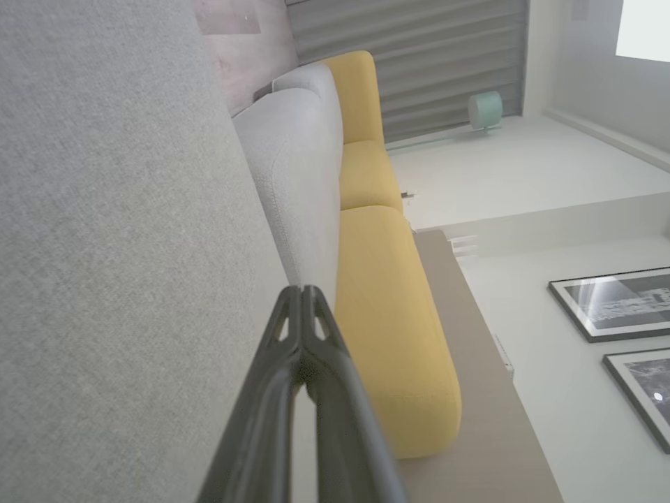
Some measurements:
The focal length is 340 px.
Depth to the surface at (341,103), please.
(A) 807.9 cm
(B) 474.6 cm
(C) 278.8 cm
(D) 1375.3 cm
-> (C)
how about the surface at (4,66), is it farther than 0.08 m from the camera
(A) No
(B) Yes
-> (B)
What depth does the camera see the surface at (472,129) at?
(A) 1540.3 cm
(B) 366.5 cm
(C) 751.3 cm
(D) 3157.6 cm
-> (B)
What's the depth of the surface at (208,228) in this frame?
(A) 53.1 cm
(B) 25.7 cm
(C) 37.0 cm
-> (B)
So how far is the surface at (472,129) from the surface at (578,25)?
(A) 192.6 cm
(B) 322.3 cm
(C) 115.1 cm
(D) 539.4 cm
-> (C)
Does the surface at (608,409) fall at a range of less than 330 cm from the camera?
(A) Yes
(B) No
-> (A)
